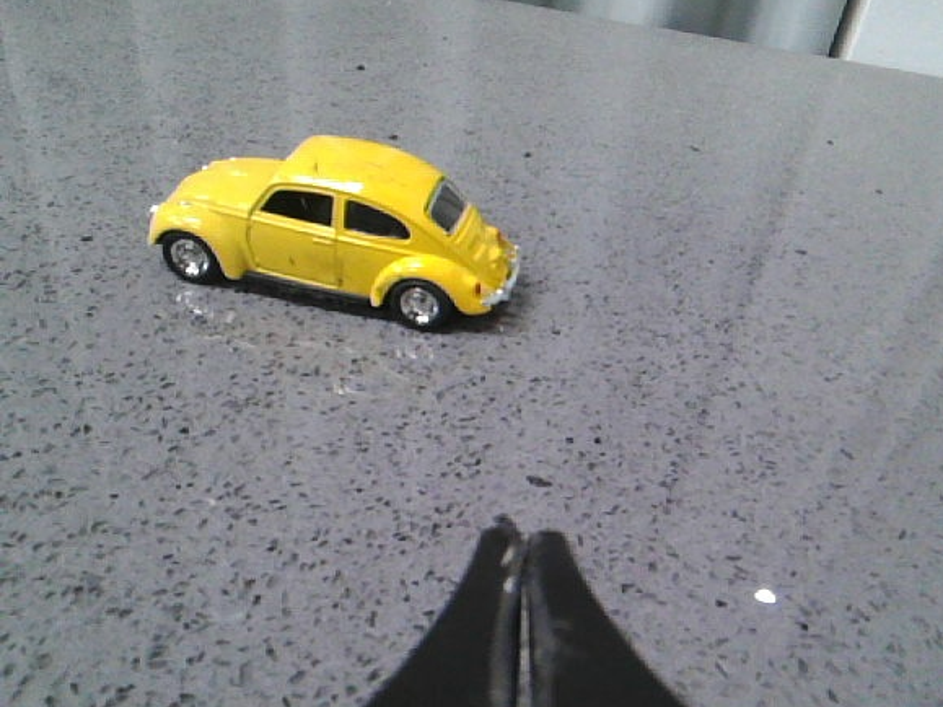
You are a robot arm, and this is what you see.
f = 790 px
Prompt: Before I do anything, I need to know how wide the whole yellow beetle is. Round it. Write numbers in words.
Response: Five centimetres

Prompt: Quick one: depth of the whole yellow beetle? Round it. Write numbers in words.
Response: Twenty-three centimetres

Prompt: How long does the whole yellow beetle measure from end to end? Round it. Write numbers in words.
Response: Eleven centimetres

